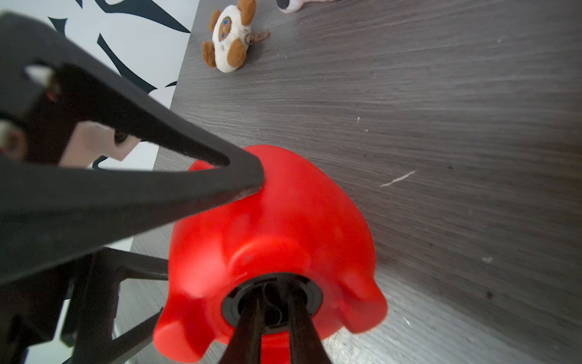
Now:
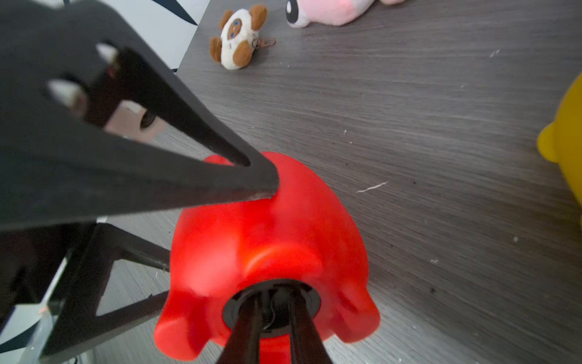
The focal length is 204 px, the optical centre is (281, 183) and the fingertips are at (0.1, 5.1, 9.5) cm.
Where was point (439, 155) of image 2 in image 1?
[479, 130]
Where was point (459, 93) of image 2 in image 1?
[496, 50]
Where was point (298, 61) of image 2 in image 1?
[296, 49]
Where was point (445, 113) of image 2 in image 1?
[480, 78]
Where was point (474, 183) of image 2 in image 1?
[530, 158]
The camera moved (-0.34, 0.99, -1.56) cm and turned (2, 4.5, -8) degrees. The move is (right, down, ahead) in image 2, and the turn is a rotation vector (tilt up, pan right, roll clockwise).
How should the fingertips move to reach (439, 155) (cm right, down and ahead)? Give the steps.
Same point in image 1: (479, 130)
Lens distortion: small
Without the rotation = (479, 130) rotated by (-2, -4.5, 8) degrees = (453, 166)
Disparity in x = 453 - 439 = 14 px
Pixels from centre = 453 - 281 = 172 px
Depth = (focal length * move right - pixels from centre * move ahead) / disparity = (204 * (-0.34) - 172 * (-1.56)) / 14 = (-69.36 - (-268.32)) / 14 = 198.96 / 14 = 14.2 cm
Right of the camera = (x - centre x) * depth / focal length = (439 - 281) * 14.2 / 204 = 11.0 cm
Down from the camera = (y - centre y) * depth / focal length = (155 - 183) * 14.2 / 204 = -1.9 cm
From the fingertips = (right, down, depth) - fingertips = (11.0, -1.9, 14.2) - (0.1, 5.1, 9.5) = (10.9, -7.0, 4.7) cm
Would the fingertips close on that exact spot? no
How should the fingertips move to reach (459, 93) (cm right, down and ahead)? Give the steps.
Same point in image 1: (496, 50)
Lens distortion: small
Without the rotation = (496, 50) rotated by (-2, -4.5, 8) degrees = (475, 96)
Disparity in x = 475 - 459 = 16 px
Pixels from centre = 475 - 281 = 194 px
Depth = (focal length * move right - pixels from centre * move ahead) / disparity = (204 * (-0.34) - 194 * (-1.56)) / 16 = (-69.36 - (-302.64)) / 16 = 233.28 / 16 = 14.6 cm
Right of the camera ≈ 12.8 cm
Down from the camera ≈ -6.0 cm
From the fingertips = (right, down, depth) - fingertips = (12.8, -6.0, 14.6) - (0.1, 5.1, 9.5) = (12.7, -11.1, 5.1) cm
Would the fingertips close on that exact spot? no
